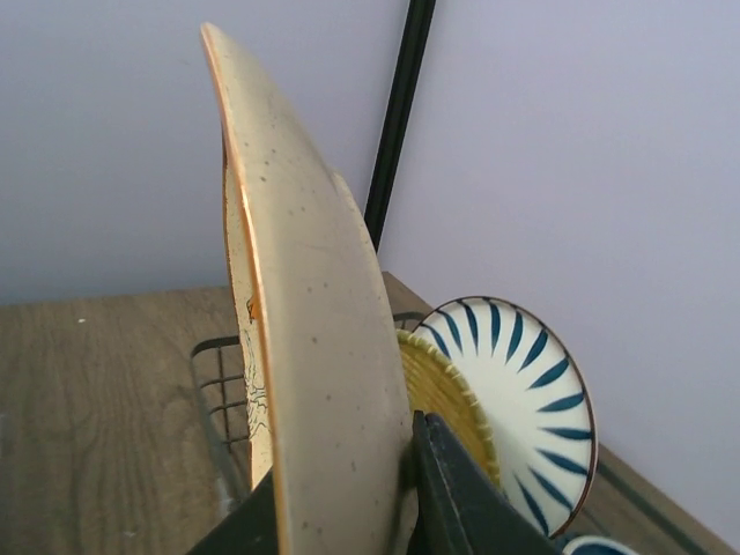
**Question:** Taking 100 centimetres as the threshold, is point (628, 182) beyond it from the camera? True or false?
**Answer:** false

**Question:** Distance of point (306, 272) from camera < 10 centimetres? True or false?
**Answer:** true

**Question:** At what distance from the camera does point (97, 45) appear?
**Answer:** 52.2 centimetres

